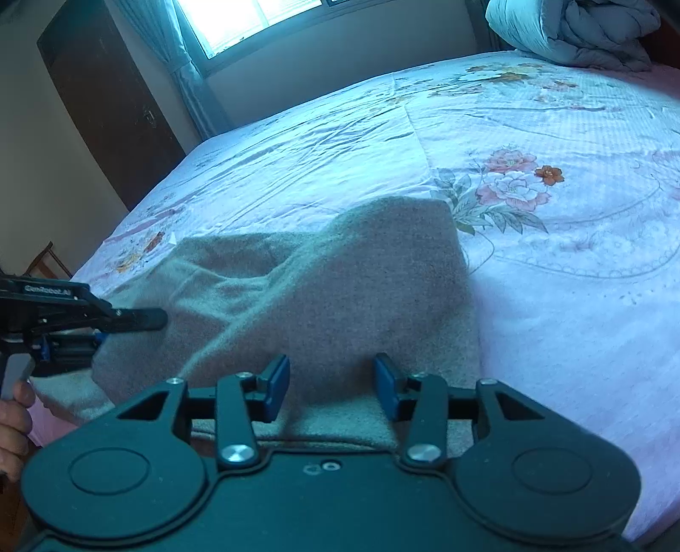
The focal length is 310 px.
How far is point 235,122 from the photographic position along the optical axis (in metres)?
1.67

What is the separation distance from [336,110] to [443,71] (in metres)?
0.38

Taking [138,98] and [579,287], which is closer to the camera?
[579,287]

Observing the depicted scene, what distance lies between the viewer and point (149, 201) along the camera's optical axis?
86.9 cm

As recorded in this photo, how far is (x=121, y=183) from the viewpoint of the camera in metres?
2.06

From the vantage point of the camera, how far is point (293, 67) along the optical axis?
4.658 feet

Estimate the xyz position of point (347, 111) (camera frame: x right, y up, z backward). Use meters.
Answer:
(0.037, 0.412, -0.655)

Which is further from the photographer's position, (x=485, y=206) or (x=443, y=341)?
(x=485, y=206)

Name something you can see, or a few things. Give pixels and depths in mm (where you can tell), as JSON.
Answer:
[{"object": "dark wardrobe", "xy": [106, 106], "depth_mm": 1582}, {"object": "flowered bed sheet", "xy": [552, 127], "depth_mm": 289}, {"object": "curtained window", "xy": [254, 21]}, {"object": "grey-brown pants", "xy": [340, 297], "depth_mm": 145}]

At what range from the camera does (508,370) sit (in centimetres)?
13.4

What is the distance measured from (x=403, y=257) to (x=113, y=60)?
8.123 feet

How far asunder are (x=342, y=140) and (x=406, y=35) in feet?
4.41

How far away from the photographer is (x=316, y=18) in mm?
1226

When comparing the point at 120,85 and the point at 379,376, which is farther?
the point at 120,85

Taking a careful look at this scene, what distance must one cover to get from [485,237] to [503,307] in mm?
68

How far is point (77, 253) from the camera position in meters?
1.79

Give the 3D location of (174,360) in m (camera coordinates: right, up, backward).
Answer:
(-0.101, -0.046, -0.183)

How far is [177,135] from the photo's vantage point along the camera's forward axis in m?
1.76
